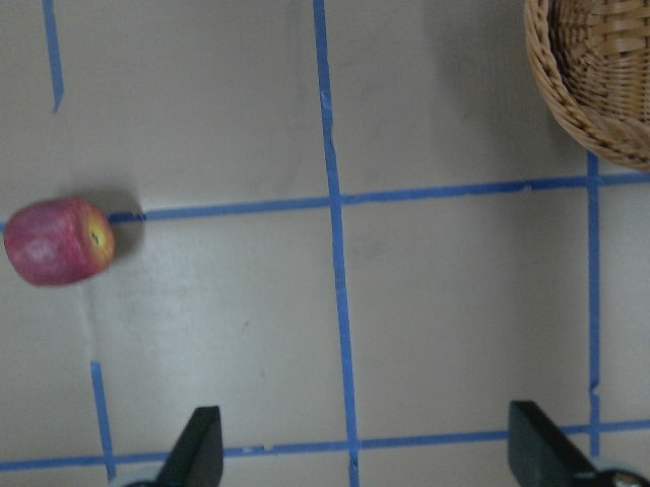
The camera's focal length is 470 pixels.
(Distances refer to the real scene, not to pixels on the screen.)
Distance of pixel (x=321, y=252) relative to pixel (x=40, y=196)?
Around 26.9 centimetres.
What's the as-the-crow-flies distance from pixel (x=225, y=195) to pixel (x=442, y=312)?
It comes to 23.1 centimetres.
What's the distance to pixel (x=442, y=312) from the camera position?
That's 44.7 centimetres.
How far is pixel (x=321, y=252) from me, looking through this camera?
About 44.1 centimetres.
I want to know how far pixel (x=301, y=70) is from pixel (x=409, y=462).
Looks like 38.8 centimetres.
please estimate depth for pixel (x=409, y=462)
Close to 46.7 centimetres.
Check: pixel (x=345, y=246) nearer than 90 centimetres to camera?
Yes.
